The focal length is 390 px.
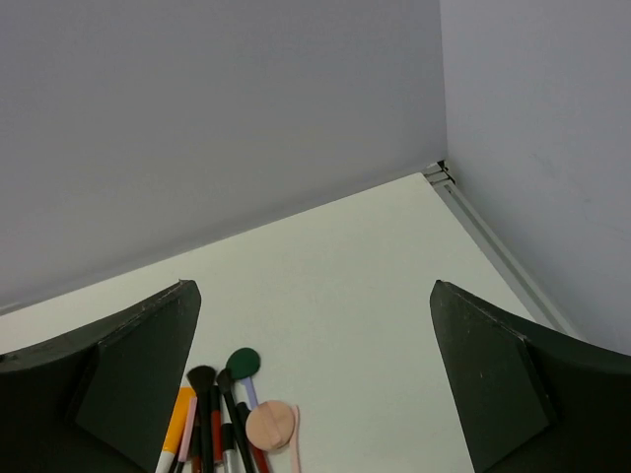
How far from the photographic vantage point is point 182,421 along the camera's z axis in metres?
0.507

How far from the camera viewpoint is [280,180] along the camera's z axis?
0.772m

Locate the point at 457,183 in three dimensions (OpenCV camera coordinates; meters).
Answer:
(0.287, -0.101, 0.762)

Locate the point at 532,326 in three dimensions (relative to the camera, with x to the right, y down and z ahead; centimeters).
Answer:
(5.4, 2.3, 9.4)

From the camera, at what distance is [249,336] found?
59.1 centimetres

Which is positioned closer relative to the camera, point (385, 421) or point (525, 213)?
point (385, 421)

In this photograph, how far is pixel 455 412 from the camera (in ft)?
1.433

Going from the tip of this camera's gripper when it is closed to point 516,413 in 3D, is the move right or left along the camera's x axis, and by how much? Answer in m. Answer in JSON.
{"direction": "right", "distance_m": 0.045}

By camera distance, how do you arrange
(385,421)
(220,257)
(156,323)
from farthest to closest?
(220,257)
(385,421)
(156,323)

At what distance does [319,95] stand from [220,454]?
55.9 centimetres

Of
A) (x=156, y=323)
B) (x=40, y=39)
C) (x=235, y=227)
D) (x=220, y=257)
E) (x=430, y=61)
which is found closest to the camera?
(x=156, y=323)

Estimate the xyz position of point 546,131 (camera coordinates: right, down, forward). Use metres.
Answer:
(0.273, -0.121, 0.448)

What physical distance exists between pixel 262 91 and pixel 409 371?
1.593 ft

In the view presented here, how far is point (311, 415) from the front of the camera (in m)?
0.479

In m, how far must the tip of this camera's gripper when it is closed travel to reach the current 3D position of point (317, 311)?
0.452

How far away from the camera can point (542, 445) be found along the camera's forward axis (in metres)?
0.075

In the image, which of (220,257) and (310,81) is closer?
(310,81)

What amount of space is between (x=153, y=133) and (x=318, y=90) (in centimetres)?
29.2

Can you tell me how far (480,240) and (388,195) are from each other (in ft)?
0.643

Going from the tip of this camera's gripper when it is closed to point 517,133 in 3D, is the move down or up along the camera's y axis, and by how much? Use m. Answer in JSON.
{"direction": "up", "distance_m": 0.155}

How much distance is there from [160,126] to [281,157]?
0.218 m

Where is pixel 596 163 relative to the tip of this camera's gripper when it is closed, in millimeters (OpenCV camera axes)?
(286, -93, 237)

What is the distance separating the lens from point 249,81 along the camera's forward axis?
62.9cm

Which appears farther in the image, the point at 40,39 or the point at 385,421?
the point at 40,39

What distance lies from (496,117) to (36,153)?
732mm

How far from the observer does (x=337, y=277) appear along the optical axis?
62.9 centimetres

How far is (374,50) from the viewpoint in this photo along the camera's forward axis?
0.631 meters
